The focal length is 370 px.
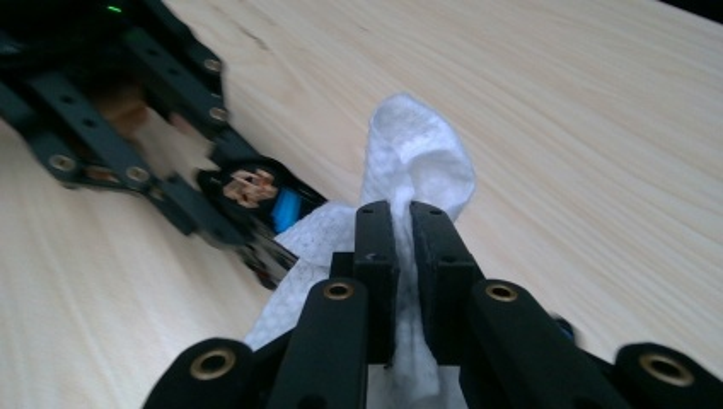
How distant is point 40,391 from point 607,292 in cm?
25.4

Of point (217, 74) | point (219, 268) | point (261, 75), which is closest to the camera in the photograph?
point (217, 74)

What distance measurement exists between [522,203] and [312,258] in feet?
0.479

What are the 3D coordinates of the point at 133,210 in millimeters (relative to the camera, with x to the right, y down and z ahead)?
(-125, 3, 203)

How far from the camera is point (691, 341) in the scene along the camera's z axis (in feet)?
0.542

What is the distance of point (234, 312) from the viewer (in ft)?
0.560

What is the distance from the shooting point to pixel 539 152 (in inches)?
9.21

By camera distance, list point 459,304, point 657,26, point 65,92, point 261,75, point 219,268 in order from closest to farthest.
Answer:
point 459,304 → point 65,92 → point 219,268 → point 261,75 → point 657,26

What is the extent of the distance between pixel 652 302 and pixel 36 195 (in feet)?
1.079

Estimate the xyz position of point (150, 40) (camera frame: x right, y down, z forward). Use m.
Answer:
(-0.085, -0.067, 0.150)

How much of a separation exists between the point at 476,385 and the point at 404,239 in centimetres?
4.3

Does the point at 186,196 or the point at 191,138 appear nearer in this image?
the point at 186,196

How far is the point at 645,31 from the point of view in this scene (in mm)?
322

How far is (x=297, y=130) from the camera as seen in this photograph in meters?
0.242

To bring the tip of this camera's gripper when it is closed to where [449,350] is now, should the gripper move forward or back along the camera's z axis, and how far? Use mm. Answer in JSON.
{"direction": "back", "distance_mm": 35}

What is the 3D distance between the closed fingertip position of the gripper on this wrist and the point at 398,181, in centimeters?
3.1

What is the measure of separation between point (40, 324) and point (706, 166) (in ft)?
1.223

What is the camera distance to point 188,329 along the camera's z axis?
0.165m

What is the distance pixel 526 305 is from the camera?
0.064m

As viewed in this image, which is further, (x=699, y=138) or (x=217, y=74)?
(x=699, y=138)

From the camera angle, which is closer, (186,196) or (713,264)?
(186,196)

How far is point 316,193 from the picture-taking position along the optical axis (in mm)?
137

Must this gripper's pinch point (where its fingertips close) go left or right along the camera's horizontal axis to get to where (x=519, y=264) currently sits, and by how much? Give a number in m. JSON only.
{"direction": "right", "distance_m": 0.071}

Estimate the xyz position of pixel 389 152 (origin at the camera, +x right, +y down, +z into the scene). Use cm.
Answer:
(1.2, -2.1, 15.0)

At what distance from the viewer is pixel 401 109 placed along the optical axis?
0.165 m

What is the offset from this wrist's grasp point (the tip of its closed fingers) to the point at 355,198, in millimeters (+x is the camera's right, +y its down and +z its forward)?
(-12, -10, 98)

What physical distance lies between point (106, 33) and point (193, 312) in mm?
121
